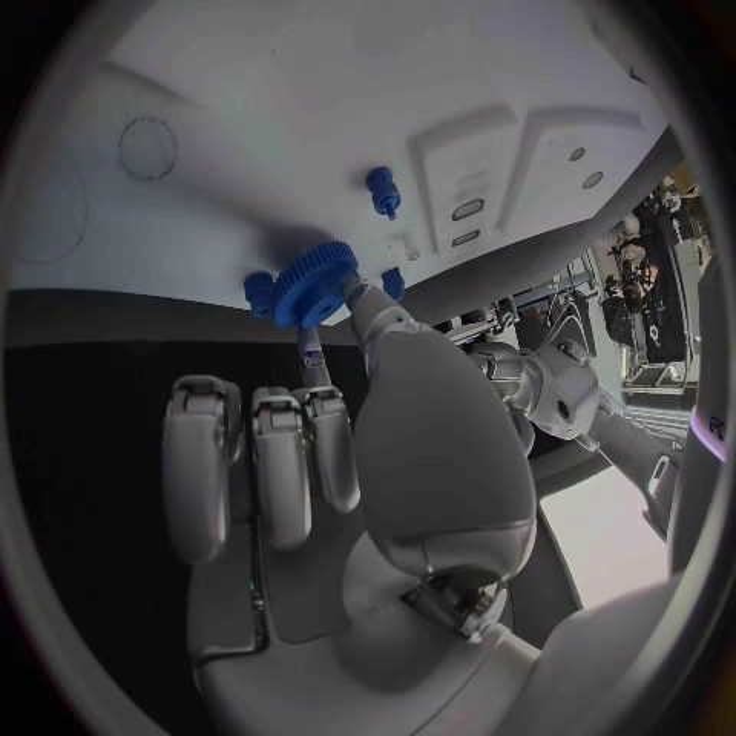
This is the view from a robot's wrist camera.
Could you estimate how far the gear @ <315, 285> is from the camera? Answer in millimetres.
119 millimetres.
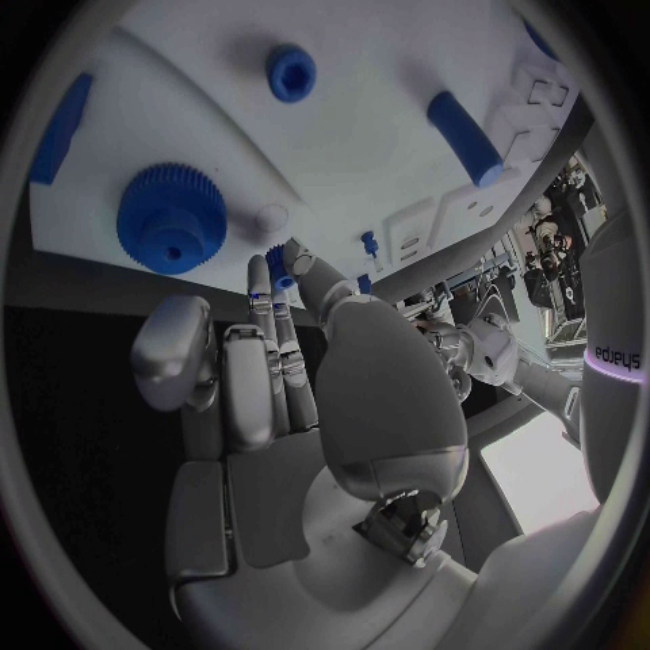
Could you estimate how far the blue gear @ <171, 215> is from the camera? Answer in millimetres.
58 millimetres.
